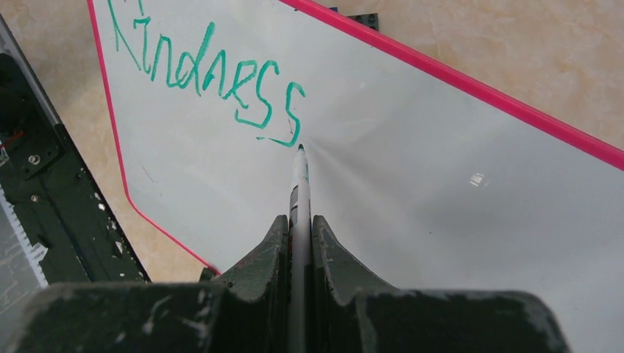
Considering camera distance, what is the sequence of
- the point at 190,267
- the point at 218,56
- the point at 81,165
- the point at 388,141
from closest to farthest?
the point at 388,141
the point at 218,56
the point at 190,267
the point at 81,165

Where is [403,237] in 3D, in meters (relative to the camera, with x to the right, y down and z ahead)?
(0.054, 0.035, 0.190)

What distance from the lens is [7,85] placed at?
0.464 m

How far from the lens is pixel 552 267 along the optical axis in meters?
0.153

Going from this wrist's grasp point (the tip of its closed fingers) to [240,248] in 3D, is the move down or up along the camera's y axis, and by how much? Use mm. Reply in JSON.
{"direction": "down", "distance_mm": 46}

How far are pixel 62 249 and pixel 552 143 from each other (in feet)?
1.738

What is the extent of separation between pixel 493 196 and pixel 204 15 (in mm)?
187

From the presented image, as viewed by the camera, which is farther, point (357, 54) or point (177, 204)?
point (177, 204)

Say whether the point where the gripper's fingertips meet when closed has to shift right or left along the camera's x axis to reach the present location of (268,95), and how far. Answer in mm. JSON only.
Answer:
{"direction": "left", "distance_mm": 23}

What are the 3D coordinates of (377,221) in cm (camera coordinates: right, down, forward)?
(4.0, 2.6, 19.4)

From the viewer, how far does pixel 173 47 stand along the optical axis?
21.3 centimetres

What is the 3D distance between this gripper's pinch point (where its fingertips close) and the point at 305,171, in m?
0.032

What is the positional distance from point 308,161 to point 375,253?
74 mm

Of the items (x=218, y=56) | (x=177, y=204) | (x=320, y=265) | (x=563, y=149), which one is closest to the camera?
(x=320, y=265)

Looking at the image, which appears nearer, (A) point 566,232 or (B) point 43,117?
(A) point 566,232

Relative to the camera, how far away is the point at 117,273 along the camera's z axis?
1.330ft

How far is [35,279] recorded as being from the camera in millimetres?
418

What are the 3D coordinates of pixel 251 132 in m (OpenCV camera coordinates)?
(-0.041, -0.032, 0.216)

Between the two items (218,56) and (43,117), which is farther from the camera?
(43,117)

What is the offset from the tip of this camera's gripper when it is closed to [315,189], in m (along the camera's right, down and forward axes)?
(0.006, -0.014, 0.055)

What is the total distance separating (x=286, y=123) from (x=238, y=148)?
53mm

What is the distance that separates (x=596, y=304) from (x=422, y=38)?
330 millimetres

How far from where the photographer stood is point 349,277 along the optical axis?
0.076 meters

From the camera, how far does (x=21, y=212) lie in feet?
1.430

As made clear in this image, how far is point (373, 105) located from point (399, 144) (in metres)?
0.024

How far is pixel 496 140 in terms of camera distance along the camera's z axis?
0.141 metres

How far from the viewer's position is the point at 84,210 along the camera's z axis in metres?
0.425
